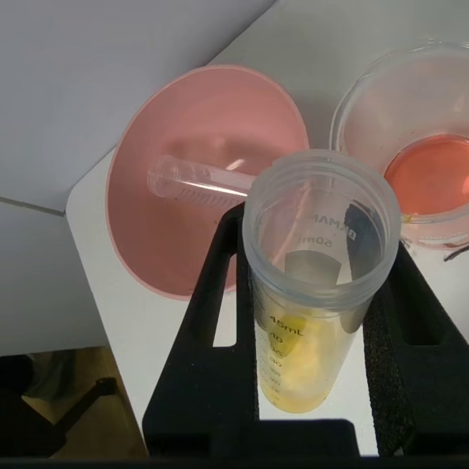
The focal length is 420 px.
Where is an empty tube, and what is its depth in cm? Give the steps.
Position in the image: (197, 182)
Opposite edges: (194, 204), (204, 164)
Span in pixels = √((204 − 194)² + (204 − 164)²) = 41 px
Actual span ≈ 3.0 cm
Depth = focal length × actual span / span in pixels = 420 × 3.0 / 41 = 30.7 cm
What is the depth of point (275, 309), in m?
0.096
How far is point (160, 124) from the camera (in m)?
0.303
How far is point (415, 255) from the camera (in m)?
0.271
